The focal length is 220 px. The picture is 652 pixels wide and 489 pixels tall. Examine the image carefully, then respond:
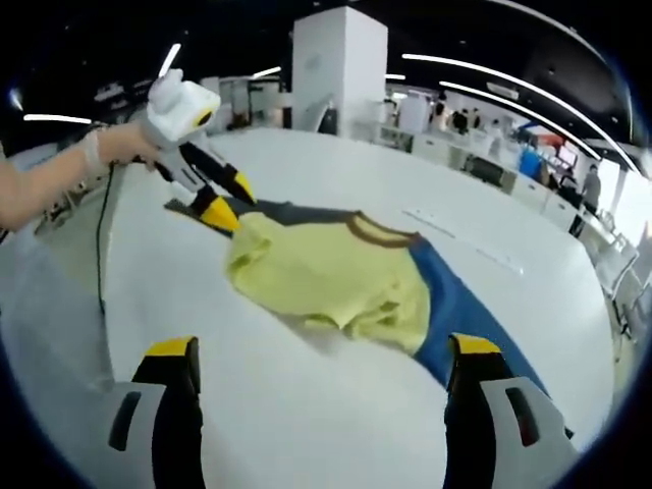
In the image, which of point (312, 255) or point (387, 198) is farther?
point (387, 198)

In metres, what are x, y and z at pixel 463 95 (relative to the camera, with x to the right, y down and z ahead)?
(4.728, -5.045, 4.776)

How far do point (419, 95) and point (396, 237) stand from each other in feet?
17.43

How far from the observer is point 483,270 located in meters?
0.29

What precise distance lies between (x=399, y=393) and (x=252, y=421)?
137 mm

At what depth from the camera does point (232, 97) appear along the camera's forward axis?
5380 mm

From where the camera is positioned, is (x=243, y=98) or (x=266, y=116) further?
(x=266, y=116)

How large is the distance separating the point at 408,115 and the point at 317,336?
2.52 metres

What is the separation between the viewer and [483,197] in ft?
1.90

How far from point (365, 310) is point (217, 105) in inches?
10.57

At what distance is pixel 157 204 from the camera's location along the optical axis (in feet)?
1.52

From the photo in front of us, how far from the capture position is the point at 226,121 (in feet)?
18.71

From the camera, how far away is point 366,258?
0.31 meters

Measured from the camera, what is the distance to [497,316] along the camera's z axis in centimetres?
21.8

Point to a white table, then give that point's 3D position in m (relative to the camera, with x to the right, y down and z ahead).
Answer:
(306,428), at (-0.014, 0.155, 0.134)

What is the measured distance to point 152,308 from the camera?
8.46 inches

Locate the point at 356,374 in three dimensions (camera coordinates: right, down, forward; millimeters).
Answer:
(32, 123, 178)

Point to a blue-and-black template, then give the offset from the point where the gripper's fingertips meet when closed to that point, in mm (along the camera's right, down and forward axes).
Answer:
(458, 306), offset (169, 25, 108)

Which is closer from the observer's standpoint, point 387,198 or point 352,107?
point 387,198
